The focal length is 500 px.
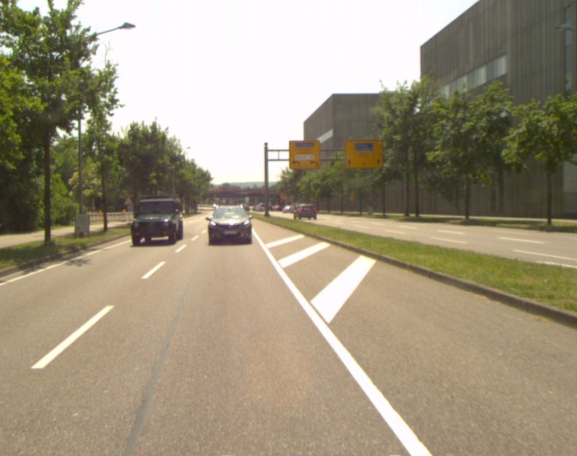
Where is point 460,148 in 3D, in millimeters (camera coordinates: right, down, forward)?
(12578, -5999, 39352)

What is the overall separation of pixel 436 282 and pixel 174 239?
495 inches

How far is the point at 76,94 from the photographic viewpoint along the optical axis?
54.8 ft

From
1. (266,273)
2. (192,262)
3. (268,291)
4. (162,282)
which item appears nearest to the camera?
(268,291)

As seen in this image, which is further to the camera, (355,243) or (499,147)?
(499,147)

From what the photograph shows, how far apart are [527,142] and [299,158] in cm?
2489

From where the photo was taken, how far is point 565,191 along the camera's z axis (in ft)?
134

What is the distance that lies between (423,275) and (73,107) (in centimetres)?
1218

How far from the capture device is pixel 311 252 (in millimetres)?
16255

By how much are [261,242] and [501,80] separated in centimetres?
3777

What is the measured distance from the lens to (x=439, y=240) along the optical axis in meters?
21.1

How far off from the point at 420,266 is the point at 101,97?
12.4m

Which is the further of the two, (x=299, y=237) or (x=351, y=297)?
(x=299, y=237)

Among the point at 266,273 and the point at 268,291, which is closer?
the point at 268,291

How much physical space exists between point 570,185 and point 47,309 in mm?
41679

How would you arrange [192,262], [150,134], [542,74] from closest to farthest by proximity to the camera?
[192,262] < [150,134] < [542,74]

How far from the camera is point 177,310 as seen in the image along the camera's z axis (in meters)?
7.82

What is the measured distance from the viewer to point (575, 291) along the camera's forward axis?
8.53 metres

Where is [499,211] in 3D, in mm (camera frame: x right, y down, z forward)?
(19336, -1641, 49896)

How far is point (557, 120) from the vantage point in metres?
30.0

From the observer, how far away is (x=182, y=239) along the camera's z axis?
2271 cm

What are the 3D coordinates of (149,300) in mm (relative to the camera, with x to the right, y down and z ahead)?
(-2532, 1280, 8599)

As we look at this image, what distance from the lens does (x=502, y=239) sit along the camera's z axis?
72.5ft
